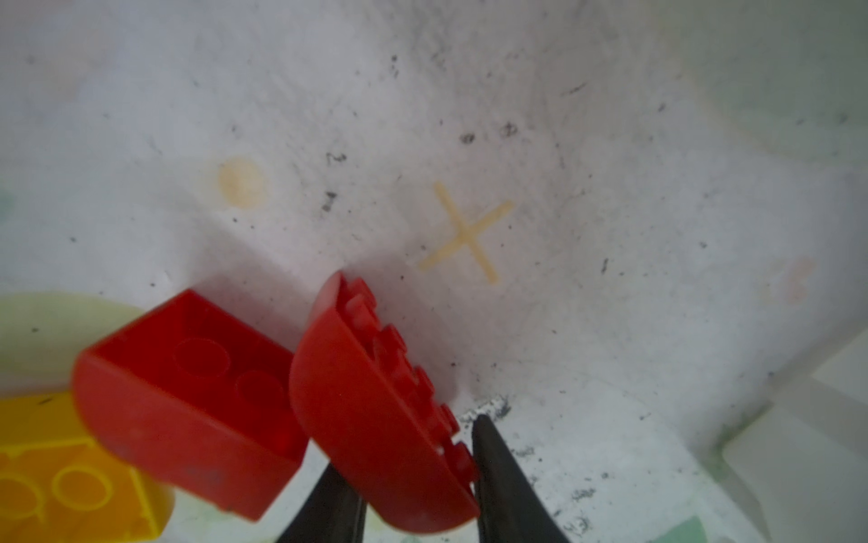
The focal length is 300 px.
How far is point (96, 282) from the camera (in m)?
0.083
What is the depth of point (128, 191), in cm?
7.8
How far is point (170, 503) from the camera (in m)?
0.086
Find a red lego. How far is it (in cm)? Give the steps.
Location: (182, 400)
Endpoints: (101, 340), (300, 464)
Span in the image = sqrt((300 - 101)**2 + (464 - 340)**2) = 234 px
Real span ~ 4.7 cm
Depth = focal length * real span / span in the image = 300 * 4.7 / 234 = 6.0 cm
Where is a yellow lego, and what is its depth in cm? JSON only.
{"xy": [73, 496], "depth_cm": 7.7}
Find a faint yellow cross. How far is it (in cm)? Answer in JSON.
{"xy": [465, 238], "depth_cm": 9.0}
